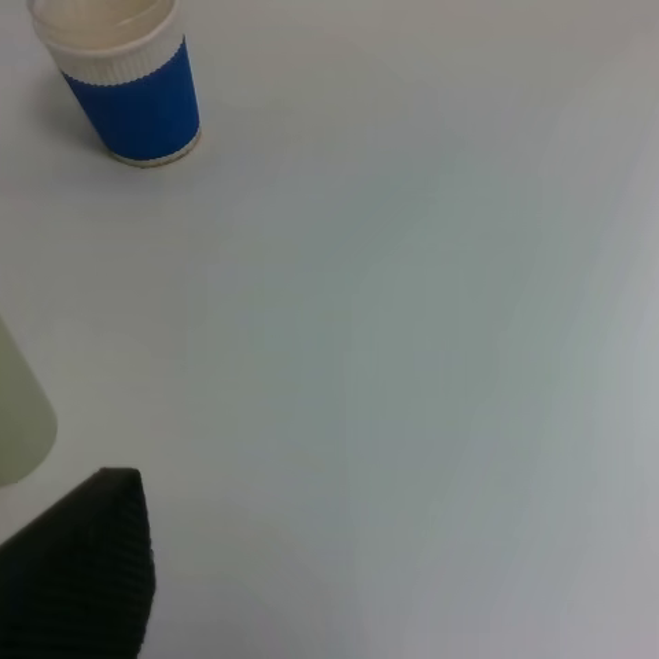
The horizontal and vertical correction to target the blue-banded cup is 0.151 meters to the left and 0.030 meters up.
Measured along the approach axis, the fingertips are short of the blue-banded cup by 0.346 meters.
